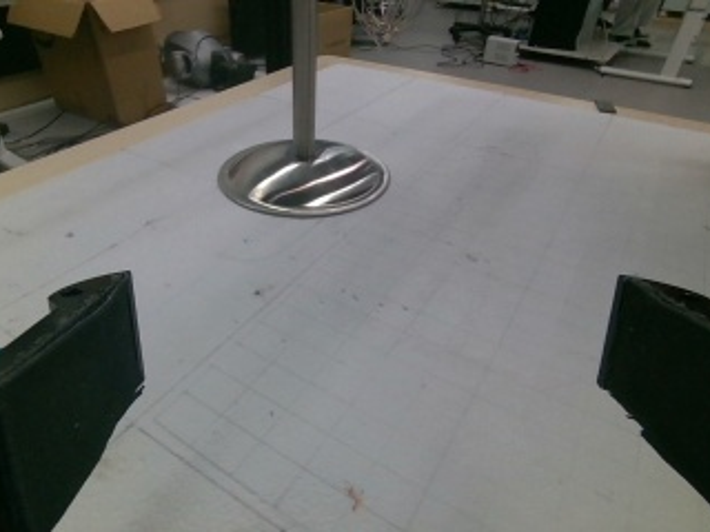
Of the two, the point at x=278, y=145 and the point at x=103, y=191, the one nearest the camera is the point at x=103, y=191.
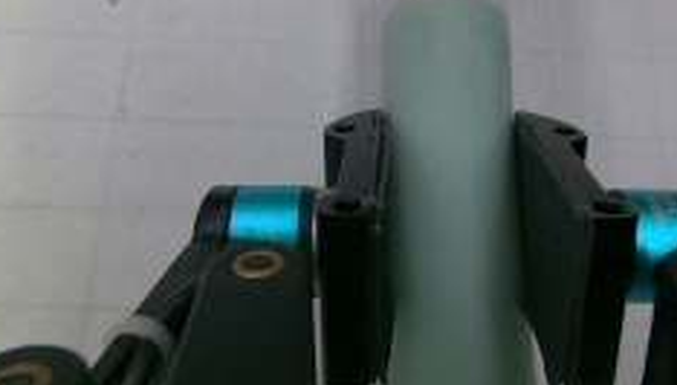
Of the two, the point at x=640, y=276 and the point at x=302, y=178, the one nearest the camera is the point at x=640, y=276.
